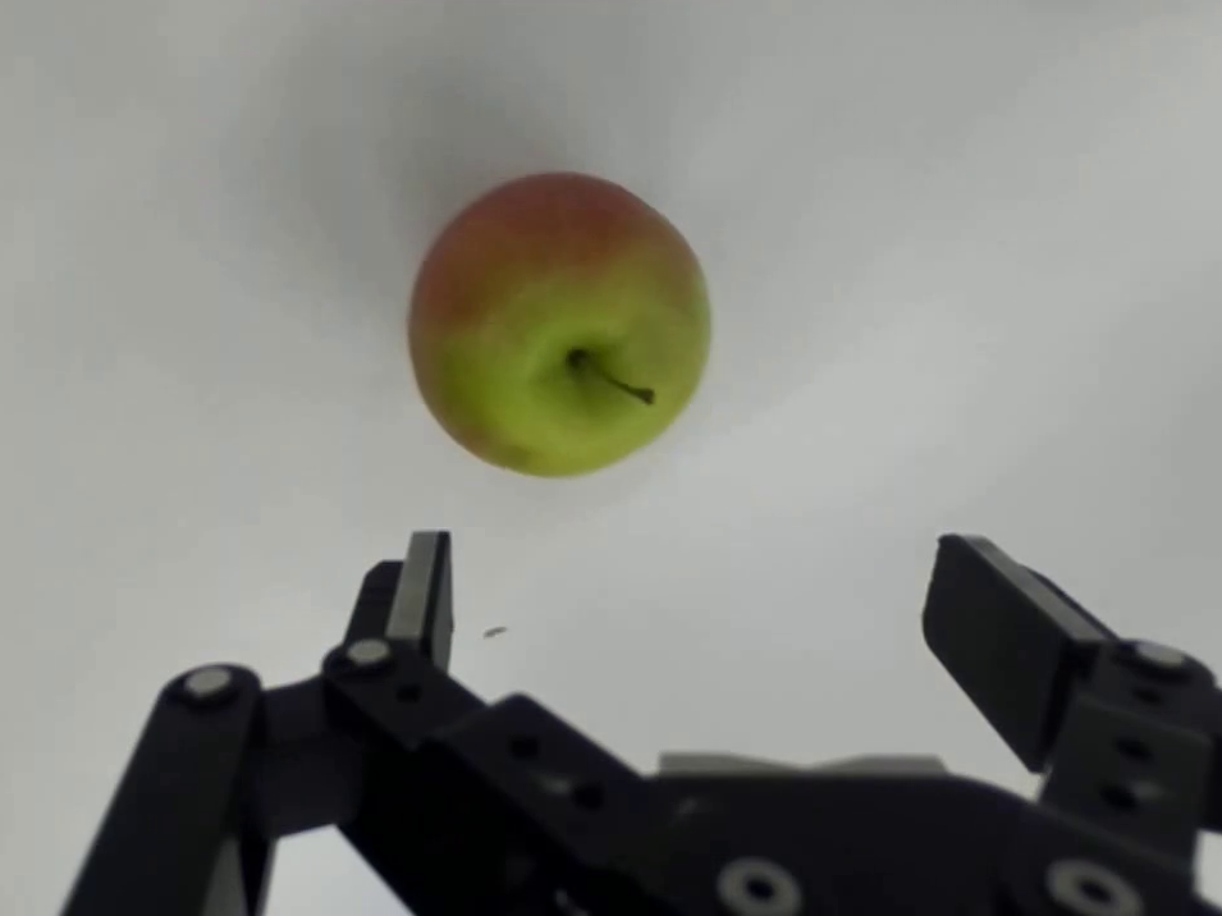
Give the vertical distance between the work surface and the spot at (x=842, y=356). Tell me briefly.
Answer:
Its height is 0.00 metres.
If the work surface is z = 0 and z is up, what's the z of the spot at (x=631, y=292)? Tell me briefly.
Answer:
It's 0.06 metres up.
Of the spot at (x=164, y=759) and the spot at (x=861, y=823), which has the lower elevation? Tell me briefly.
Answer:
The spot at (x=164, y=759) is lower.
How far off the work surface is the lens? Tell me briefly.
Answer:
It's 0.22 metres up.
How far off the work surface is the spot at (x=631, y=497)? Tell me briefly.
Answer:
Its height is 0.00 metres.
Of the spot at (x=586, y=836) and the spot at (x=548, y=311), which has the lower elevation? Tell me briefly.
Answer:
The spot at (x=548, y=311) is lower.
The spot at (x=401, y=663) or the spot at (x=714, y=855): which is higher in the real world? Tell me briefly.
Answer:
The spot at (x=714, y=855) is higher.
